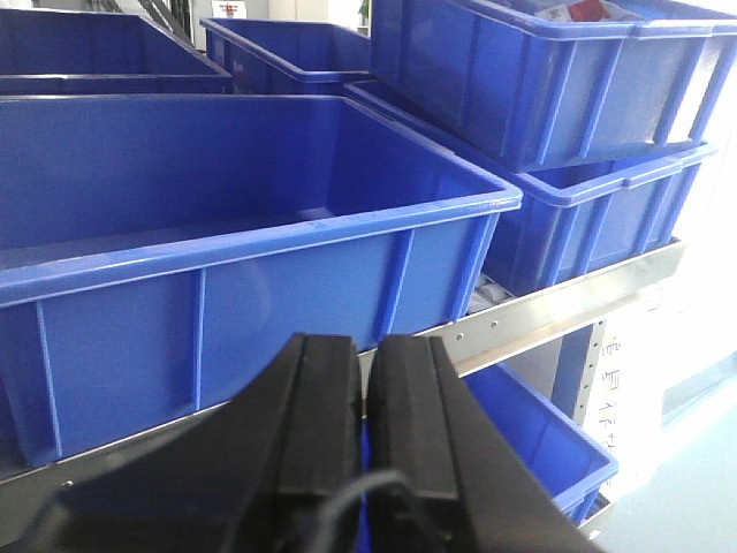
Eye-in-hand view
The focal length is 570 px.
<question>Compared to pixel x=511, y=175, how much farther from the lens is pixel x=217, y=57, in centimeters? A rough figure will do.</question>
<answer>roughly 41 centimetres</answer>
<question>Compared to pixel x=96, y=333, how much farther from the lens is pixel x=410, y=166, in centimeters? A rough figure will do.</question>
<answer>roughly 31 centimetres</answer>
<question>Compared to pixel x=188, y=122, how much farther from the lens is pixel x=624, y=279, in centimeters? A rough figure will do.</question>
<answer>roughly 22 centimetres</answer>
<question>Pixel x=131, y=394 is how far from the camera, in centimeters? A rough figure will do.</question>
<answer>roughly 42 centimetres</answer>
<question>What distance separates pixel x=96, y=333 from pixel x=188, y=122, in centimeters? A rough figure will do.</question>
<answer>roughly 35 centimetres</answer>
